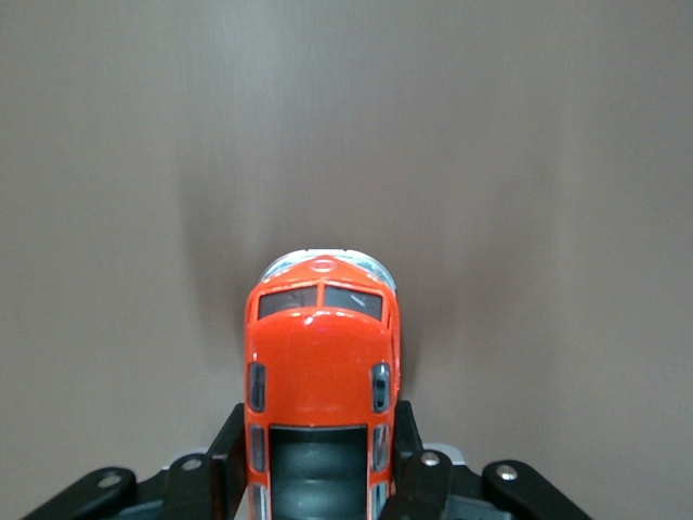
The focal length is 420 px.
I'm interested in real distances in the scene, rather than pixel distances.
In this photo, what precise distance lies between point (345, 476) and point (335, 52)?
0.141 metres

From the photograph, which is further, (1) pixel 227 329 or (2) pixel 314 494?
(1) pixel 227 329

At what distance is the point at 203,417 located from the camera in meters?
0.169

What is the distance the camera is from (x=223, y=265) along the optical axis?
16.1 cm

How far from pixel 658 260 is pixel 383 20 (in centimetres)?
14.1

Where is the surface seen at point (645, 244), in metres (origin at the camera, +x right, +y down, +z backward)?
(0.117, -0.008, -0.164)

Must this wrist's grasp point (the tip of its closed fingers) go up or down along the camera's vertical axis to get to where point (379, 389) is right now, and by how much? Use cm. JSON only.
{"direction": "up", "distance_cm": 2.6}

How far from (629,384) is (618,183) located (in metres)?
0.082

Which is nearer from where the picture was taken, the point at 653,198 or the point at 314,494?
the point at 314,494

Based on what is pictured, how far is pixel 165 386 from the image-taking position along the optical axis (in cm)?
16.7

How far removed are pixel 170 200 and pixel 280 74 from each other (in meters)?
0.062

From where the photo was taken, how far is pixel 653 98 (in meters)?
0.156

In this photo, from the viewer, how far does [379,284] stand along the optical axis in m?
0.136

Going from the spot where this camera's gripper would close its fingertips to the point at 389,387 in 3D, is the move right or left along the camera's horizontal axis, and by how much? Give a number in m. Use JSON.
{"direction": "right", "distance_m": 0.022}

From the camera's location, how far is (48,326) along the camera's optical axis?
6.38 inches

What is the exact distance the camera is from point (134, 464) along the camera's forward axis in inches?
6.73

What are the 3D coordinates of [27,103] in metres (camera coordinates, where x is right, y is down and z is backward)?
(-0.117, -0.058, -0.151)

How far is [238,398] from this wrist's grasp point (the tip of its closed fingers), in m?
0.036

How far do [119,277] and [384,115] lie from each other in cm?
11.8

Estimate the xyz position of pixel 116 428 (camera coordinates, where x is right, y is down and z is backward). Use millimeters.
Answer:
(-95, 66, -169)

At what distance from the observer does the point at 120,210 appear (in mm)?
157

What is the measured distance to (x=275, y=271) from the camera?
5.47 inches

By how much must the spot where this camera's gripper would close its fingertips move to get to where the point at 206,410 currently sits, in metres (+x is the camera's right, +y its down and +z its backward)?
(-0.048, -0.004, -0.004)

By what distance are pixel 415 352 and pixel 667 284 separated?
0.344ft

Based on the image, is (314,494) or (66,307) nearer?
(314,494)
